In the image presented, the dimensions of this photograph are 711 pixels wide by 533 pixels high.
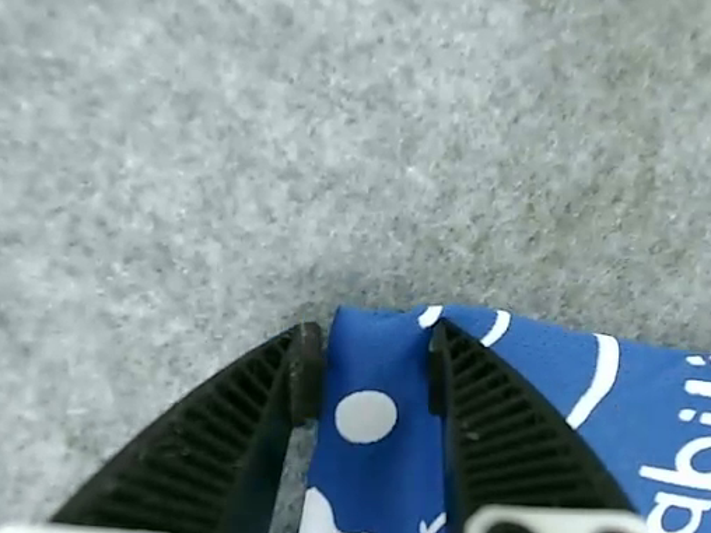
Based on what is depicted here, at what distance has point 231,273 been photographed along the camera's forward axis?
0.121m

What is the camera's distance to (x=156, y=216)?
0.116m

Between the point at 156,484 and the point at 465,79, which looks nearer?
the point at 156,484

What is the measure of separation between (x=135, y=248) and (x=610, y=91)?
9.8cm

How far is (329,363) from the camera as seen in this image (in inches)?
4.99

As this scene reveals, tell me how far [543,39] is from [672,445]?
0.091 meters

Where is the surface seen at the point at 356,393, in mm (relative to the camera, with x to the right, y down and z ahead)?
(0, 25, 129)

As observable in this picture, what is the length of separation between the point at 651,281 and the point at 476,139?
0.052m

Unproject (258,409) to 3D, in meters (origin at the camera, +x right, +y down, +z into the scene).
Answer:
(-0.016, 0.023, 0.104)

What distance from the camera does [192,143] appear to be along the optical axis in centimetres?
11.4

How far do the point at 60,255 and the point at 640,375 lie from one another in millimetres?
118

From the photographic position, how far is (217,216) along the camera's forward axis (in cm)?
11.8

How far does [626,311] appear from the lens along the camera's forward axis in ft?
0.465

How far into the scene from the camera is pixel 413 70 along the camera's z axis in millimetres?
119

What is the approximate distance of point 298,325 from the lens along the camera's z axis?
0.126 meters

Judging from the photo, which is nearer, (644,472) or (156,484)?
(156,484)

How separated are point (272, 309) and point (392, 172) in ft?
0.117

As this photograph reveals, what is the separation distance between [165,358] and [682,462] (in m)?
0.113

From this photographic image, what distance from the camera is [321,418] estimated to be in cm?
12.9

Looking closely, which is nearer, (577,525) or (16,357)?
(577,525)

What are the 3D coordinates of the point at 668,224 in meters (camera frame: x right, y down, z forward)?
(0.067, -0.009, 0.138)
